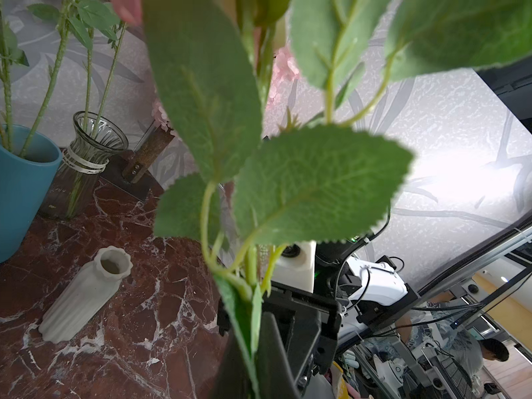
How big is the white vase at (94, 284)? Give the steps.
True size ≈ 18.6 cm
Edges: (45, 340), (124, 251)
Size in the image = √((124 - 45)² + (340 - 251)²) = 119 px
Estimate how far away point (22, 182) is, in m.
0.292
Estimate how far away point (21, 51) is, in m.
0.268
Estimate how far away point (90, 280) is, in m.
0.312
